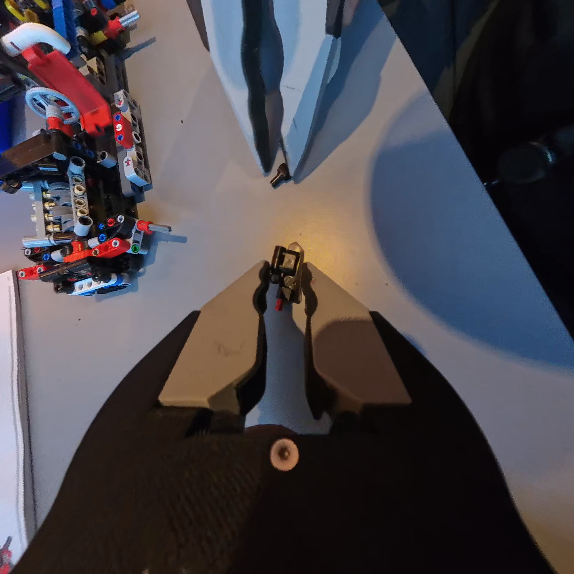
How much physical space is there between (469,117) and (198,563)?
29.4cm

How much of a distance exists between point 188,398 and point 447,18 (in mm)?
382

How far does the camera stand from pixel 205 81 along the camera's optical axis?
0.183 m

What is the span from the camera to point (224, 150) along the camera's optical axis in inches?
6.90

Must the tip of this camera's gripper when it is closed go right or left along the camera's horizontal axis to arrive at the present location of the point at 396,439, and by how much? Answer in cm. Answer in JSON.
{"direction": "right", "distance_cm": 2.6}

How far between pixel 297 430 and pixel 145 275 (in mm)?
152

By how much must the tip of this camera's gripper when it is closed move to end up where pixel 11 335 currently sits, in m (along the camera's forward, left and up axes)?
(0.047, 0.227, -0.055)

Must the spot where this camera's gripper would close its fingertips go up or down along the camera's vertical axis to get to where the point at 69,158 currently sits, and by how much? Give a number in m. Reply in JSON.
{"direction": "up", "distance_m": 0.065}

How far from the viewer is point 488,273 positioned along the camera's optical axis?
0.437 feet

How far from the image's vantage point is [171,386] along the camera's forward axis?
67 millimetres

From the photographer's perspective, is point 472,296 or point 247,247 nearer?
point 472,296

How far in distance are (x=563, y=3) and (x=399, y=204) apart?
13.7 centimetres

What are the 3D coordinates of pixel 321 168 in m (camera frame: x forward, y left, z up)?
(0.159, -0.023, 0.078)

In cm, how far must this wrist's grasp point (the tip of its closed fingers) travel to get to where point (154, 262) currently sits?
10.2

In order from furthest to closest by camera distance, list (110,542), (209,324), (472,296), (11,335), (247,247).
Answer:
(11,335) → (247,247) → (472,296) → (209,324) → (110,542)

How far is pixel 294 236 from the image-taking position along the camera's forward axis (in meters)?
0.159

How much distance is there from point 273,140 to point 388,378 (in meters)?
0.164

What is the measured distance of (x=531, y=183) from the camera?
0.167 meters

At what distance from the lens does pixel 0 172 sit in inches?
5.77

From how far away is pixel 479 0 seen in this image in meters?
0.222

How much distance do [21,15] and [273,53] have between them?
0.616 ft

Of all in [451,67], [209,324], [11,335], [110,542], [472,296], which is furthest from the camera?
[451,67]

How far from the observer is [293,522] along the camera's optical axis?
0.136ft

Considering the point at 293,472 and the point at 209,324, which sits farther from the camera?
the point at 209,324

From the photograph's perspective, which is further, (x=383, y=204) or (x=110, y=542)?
(x=383, y=204)

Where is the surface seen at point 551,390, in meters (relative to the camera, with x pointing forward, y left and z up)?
(0.123, -0.134, -0.053)

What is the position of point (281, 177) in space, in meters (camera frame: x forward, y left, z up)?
(0.159, 0.004, 0.072)
